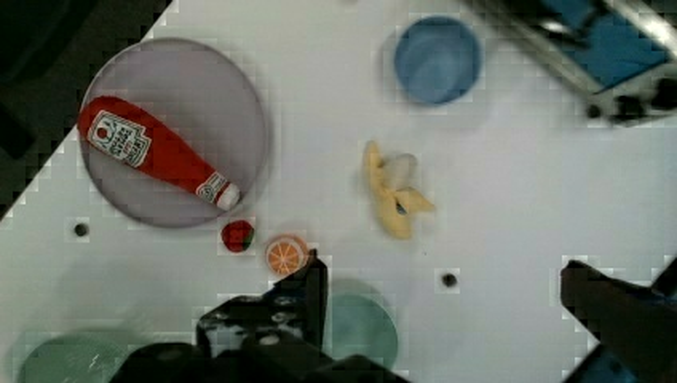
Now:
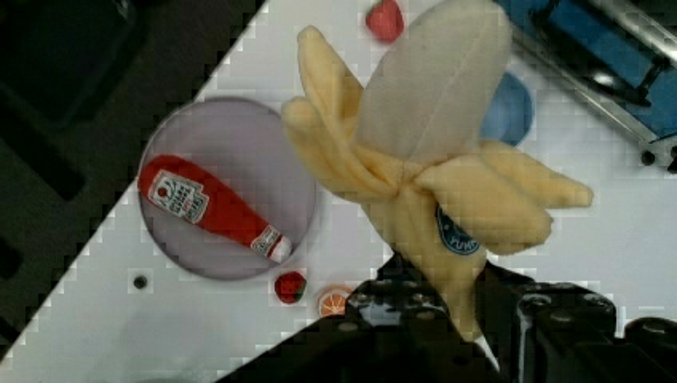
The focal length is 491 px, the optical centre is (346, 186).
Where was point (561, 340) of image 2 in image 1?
on the gripper
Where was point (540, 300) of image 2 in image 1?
on the gripper
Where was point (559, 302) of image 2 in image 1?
on the gripper
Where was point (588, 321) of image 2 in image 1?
on the gripper
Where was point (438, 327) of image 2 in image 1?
on the gripper
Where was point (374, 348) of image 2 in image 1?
on the gripper
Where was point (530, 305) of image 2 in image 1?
on the gripper
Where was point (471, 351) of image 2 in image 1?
on the gripper
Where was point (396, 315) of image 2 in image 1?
on the gripper
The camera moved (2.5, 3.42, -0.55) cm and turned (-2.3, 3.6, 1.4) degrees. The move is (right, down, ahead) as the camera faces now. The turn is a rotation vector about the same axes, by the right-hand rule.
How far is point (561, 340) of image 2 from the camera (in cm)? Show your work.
Match in image 1: it moves with the camera, so can't triangulate
Depth by eye ≈ 11.2 cm
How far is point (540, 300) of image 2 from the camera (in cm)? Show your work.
Match in image 1: it moves with the camera, so can't triangulate
Depth by eye ≈ 12.8 cm
